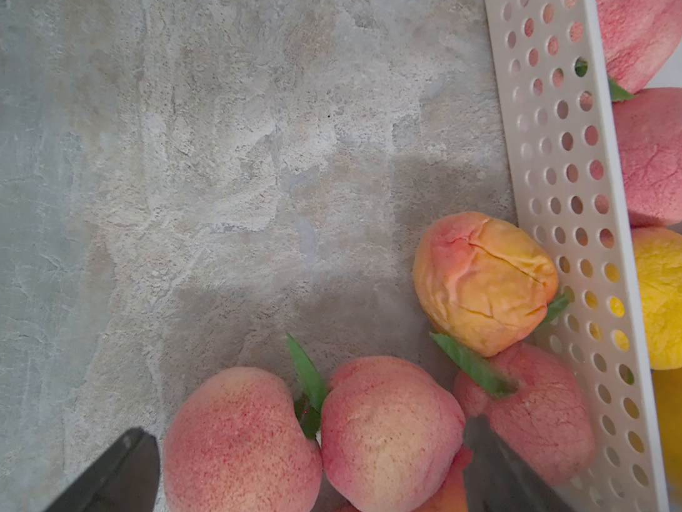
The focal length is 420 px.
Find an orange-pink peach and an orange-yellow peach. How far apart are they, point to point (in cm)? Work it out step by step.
Orange-pink peach: at (390, 415), depth ≈ 17.9 cm
Orange-yellow peach: at (240, 457), depth ≈ 16.9 cm
Gap in the image plane ≈ 6.3 cm
Depth gap = 17.9 - 16.9 = 1.0 cm
Distance = √(gap in the image plane² + depth gap²) = √(6.3² + 1.0²) = 6.4 cm
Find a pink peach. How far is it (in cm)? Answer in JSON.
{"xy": [677, 129], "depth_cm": 19.9}
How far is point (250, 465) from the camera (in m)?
0.17
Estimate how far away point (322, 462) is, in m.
0.19
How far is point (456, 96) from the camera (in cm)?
25.1
